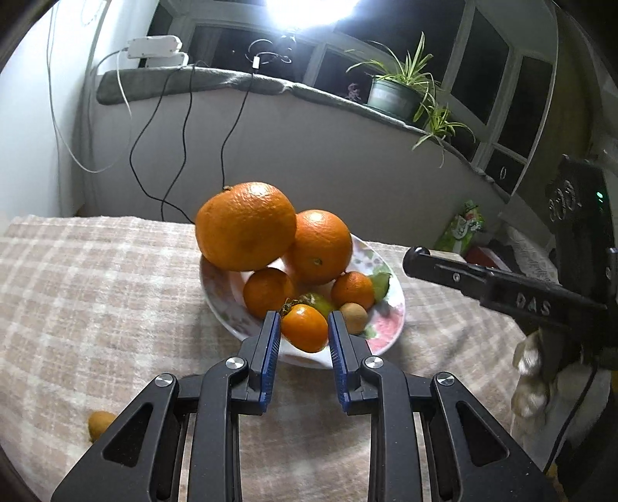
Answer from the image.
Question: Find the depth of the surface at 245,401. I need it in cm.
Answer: ~6.6 cm.

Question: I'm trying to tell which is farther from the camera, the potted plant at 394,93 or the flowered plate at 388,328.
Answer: The potted plant.

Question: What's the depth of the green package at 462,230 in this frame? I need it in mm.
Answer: ~748 mm.

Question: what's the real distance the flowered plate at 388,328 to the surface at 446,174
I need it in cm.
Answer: ~69.6 cm.

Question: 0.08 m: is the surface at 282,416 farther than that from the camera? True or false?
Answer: True.

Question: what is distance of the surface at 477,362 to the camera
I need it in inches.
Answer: ~7.9 in.

